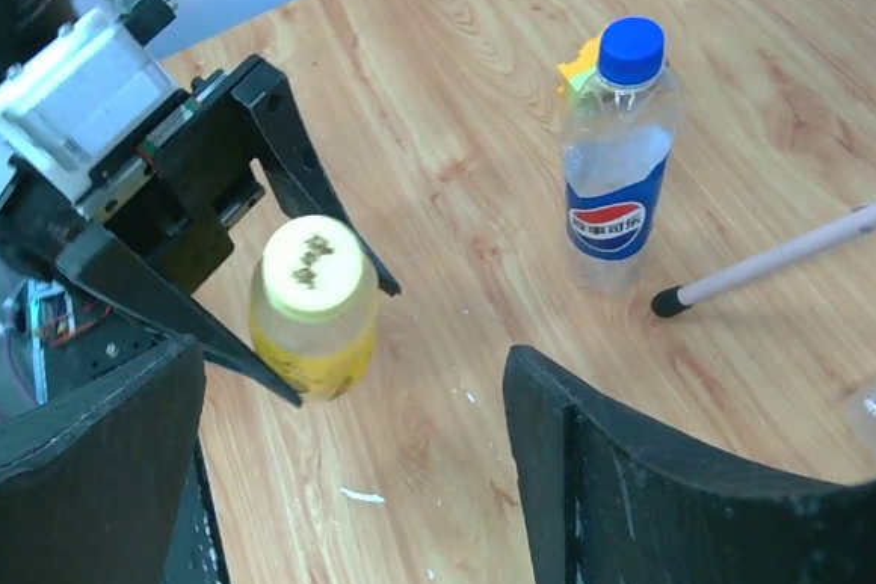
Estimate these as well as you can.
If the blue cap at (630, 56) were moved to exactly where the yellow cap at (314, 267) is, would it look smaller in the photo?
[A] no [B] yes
A
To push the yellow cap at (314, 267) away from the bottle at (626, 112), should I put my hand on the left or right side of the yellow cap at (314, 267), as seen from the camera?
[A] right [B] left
A
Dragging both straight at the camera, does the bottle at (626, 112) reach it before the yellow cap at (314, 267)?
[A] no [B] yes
A
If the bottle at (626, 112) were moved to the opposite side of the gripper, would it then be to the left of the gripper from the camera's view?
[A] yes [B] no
A
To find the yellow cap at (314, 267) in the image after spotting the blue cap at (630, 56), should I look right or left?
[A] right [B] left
B
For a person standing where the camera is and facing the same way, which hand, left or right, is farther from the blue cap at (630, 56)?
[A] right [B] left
B
